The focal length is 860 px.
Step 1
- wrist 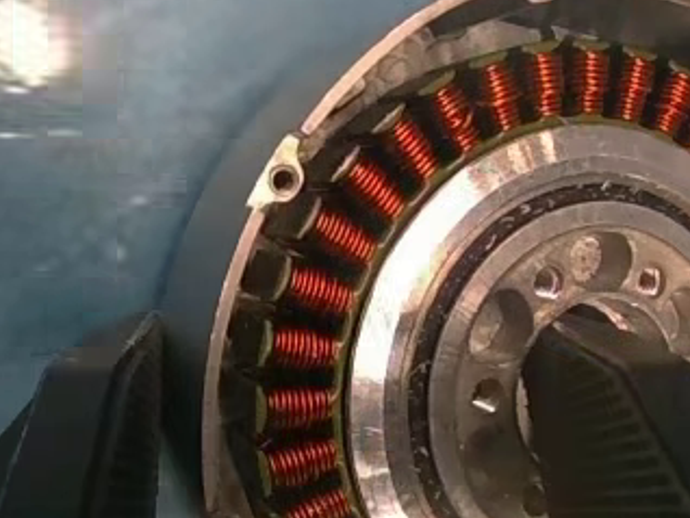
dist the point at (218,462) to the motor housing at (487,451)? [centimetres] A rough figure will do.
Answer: Somewhere around 3 cm.
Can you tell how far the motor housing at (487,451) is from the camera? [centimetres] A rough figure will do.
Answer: About 11 cm.
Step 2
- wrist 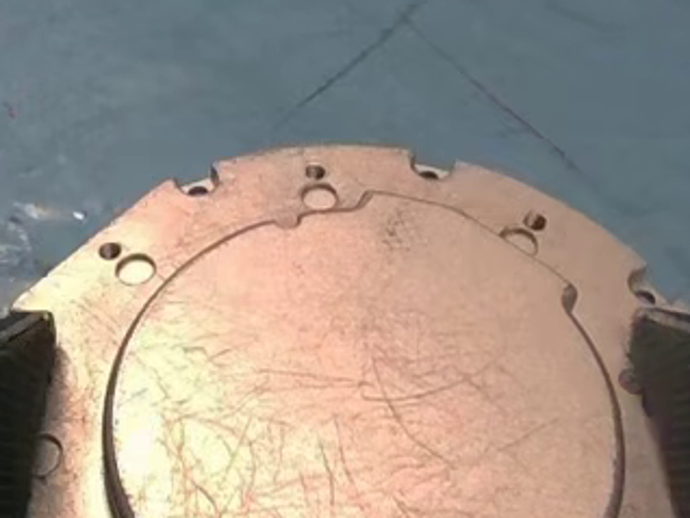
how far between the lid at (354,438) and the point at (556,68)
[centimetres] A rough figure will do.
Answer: Roughly 16 cm in a straight line.
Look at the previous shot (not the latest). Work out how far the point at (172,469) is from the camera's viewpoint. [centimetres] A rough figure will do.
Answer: About 11 cm from the camera.
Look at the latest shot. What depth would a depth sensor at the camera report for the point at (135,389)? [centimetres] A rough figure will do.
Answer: About 9 cm.
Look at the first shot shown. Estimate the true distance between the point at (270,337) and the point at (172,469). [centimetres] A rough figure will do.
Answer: About 3 cm apart.
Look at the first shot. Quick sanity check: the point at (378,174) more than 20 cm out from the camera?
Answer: No.
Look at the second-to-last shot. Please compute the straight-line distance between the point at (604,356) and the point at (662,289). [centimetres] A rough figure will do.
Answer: The distance is about 3 cm.
